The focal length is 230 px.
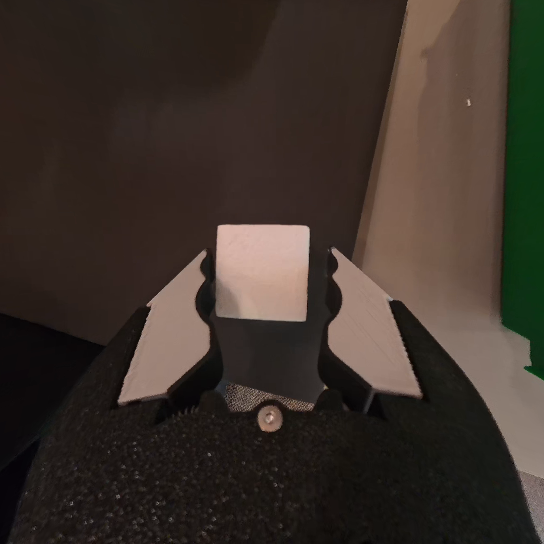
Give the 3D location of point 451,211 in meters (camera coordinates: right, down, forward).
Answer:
(0.132, -0.045, 0.168)

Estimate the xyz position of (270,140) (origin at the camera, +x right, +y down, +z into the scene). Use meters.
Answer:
(-0.001, -0.097, 0.168)

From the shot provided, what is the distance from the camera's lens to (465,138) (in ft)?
0.53

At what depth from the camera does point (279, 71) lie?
6.49 inches

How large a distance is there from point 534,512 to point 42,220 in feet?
5.79

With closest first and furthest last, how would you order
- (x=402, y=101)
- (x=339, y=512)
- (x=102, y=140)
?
(x=339, y=512), (x=402, y=101), (x=102, y=140)

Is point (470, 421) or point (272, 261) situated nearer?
point (470, 421)

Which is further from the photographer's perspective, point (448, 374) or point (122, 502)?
point (448, 374)

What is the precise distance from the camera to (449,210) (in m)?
0.17

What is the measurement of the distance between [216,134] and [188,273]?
12.4 cm

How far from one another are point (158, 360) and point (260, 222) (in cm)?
12.4

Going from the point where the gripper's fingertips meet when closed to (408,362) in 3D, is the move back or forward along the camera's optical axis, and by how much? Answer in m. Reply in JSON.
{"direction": "back", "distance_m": 0.084}

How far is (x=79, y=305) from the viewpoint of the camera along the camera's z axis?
0.643 ft

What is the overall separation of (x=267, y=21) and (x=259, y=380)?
0.865 feet

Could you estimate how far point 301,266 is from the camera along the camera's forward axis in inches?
4.54

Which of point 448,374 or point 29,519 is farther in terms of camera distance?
point 448,374

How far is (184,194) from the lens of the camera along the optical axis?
0.18m

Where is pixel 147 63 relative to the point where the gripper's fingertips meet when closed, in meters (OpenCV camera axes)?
(-0.096, -0.148, 0.024)

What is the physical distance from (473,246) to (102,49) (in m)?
0.32

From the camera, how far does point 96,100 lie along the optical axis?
184mm

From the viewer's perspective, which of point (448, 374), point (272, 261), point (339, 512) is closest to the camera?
point (339, 512)

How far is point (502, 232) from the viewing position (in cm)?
16.5

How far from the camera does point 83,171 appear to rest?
0.19 m

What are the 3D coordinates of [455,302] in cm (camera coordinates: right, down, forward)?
(14.0, 2.3, 17.4)

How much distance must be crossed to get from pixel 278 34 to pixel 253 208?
0.406 ft

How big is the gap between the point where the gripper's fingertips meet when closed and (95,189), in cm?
16.0

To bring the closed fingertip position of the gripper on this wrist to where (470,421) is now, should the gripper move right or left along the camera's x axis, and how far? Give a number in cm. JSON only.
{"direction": "right", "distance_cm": 4.8}
